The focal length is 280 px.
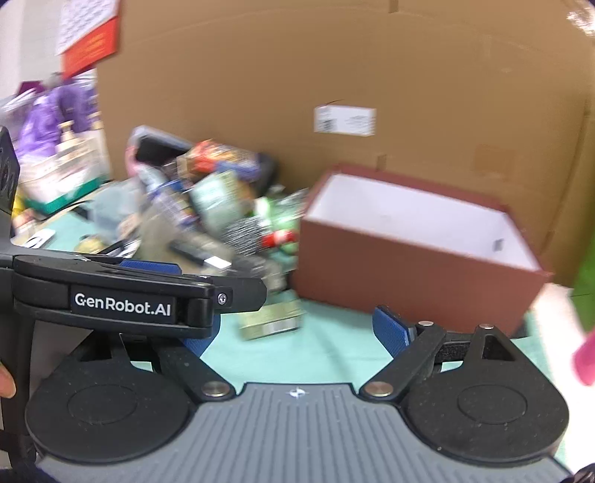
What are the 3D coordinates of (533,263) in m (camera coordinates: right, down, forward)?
(0.273, 0.022, 0.239)

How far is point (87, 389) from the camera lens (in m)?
0.044

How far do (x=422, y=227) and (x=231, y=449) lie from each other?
16.77 inches

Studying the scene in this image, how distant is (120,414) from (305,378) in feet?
0.696

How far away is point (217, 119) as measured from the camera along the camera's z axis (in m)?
0.422

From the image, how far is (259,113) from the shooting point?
39.7cm

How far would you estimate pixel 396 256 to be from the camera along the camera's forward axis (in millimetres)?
245

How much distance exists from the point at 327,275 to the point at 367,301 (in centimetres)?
5.3

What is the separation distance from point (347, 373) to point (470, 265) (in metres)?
0.152

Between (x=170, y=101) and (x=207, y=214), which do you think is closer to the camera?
(x=207, y=214)

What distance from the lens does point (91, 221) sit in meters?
0.432

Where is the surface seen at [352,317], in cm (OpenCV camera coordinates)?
(5.8, 8.1, 29.4)

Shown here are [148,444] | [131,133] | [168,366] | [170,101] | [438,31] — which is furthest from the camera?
[131,133]

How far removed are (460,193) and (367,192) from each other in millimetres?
144

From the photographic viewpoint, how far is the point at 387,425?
4.5cm

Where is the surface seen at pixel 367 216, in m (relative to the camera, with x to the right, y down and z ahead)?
(0.108, -0.044, 0.430)

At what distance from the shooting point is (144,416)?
0.042m

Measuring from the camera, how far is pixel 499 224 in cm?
34.6

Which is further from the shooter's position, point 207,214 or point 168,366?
point 207,214

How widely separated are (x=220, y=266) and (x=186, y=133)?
0.320 meters

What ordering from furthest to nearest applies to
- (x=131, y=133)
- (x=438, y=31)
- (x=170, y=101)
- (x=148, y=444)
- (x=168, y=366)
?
1. (x=131, y=133)
2. (x=170, y=101)
3. (x=438, y=31)
4. (x=168, y=366)
5. (x=148, y=444)

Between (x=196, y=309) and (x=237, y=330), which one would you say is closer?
(x=196, y=309)

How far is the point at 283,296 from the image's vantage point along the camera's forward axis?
1.012 feet
